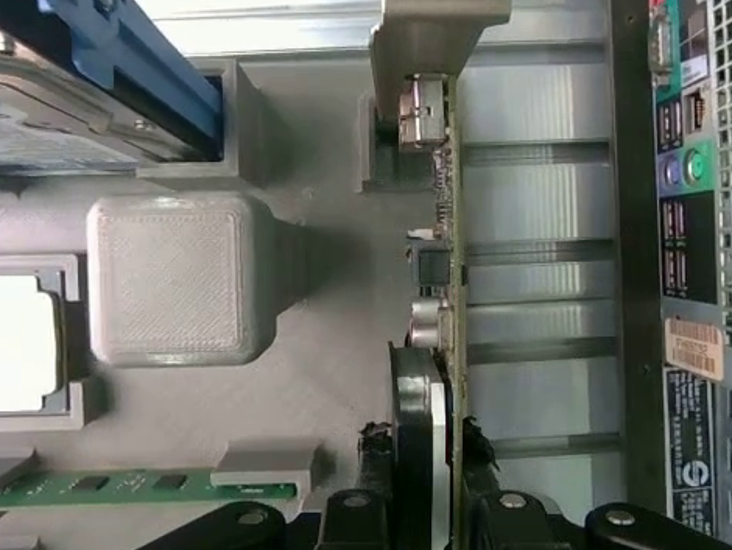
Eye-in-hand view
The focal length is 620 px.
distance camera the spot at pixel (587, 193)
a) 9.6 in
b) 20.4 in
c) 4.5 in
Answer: a
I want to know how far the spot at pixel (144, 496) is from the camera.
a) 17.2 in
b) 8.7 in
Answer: b
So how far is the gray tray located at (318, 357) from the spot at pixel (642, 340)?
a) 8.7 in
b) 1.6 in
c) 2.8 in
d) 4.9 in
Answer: d
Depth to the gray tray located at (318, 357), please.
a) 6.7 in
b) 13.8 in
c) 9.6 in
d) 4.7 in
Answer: c
